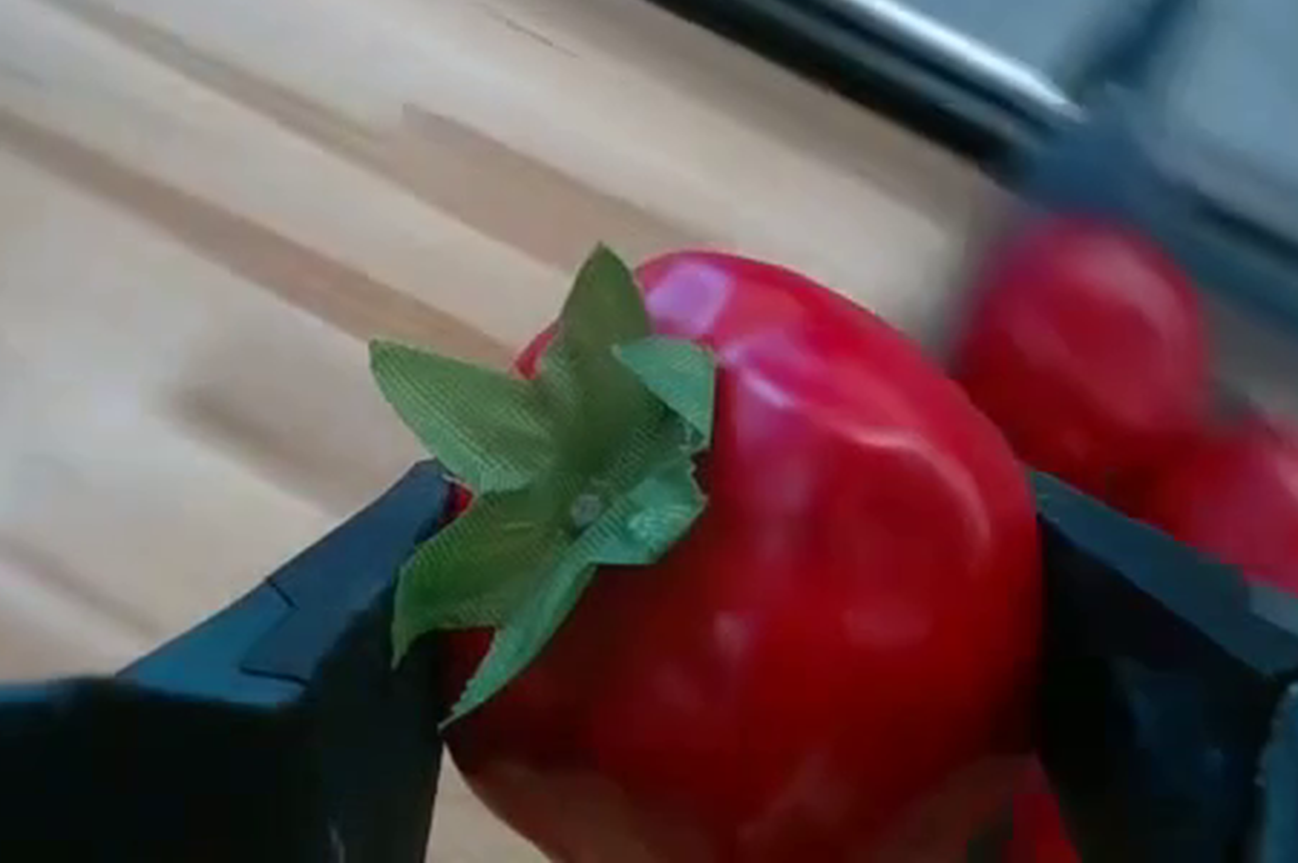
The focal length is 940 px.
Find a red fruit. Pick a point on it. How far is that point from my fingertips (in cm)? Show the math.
Where the fingertips would meet: at (753, 507), depth ≈ 10.9 cm
Red fruit: at (1083, 343), depth ≈ 21.3 cm
Forward = object depth - fingertip depth = 21.3 - 10.9 = 10.4 cm
Right of the fingertips ≈ 8.6 cm
Down from the fingertips ≈ -2.0 cm
Total distance = sqrt(forward^2 + right^2 + down^2) = sqrt(10.4^2 + 8.6^2 + (-2.0)^2) = 13.6 cm
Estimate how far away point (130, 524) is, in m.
0.234
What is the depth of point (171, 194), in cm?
26.2
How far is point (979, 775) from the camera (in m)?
0.081
